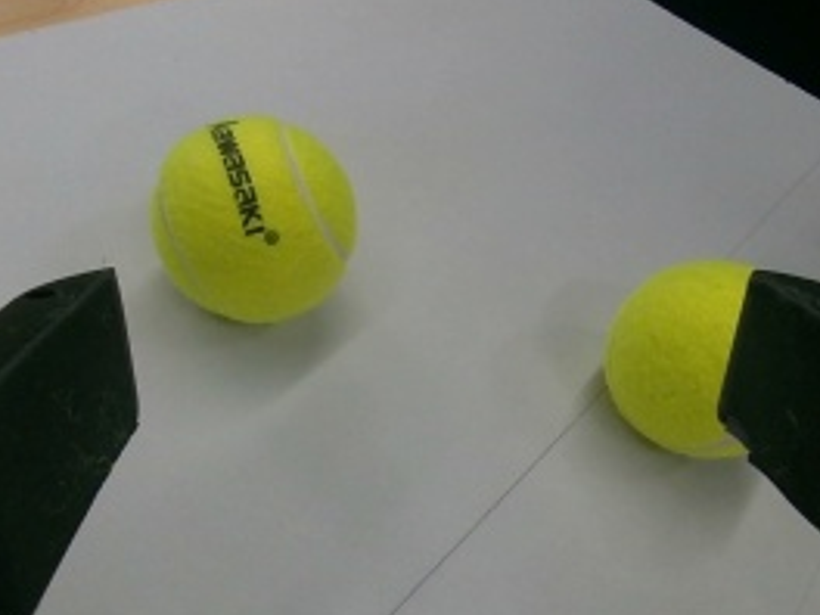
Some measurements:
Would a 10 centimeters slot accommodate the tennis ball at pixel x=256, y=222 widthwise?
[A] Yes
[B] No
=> A
